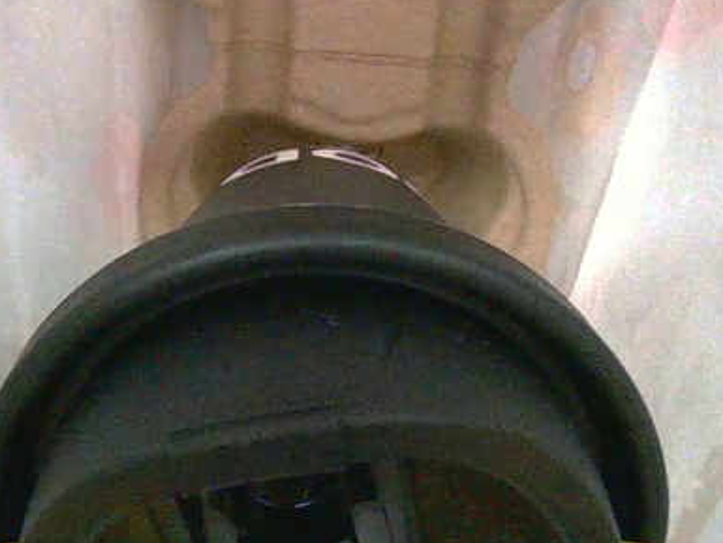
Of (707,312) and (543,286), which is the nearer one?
(543,286)

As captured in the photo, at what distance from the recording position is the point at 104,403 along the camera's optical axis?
0.074 m

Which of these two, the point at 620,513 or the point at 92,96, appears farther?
the point at 92,96

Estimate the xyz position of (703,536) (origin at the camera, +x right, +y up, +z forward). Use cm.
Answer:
(13.6, -10.5, 29.5)

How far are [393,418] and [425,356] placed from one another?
1.0 cm

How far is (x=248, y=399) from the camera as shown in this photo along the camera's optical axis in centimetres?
6.8

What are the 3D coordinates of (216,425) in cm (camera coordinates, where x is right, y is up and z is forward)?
(-1.3, -1.4, 6.6)

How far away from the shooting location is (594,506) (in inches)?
2.86

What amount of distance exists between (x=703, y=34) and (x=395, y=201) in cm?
15.6

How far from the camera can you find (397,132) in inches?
7.15

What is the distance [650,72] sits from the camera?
22.8cm

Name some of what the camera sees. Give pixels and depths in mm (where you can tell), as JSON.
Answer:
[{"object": "small disposable takeout coffee cup", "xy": [320, 495], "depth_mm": 77}, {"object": "brown moulded pulp insert", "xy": [367, 4]}]

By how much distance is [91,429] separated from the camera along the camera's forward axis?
0.234ft

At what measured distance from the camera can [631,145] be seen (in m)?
0.236

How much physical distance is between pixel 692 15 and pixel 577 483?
193 millimetres

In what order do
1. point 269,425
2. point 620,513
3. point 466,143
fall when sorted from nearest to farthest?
point 269,425, point 620,513, point 466,143

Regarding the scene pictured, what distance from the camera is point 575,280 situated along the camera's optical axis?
25.1 centimetres

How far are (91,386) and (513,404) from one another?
4.5 centimetres
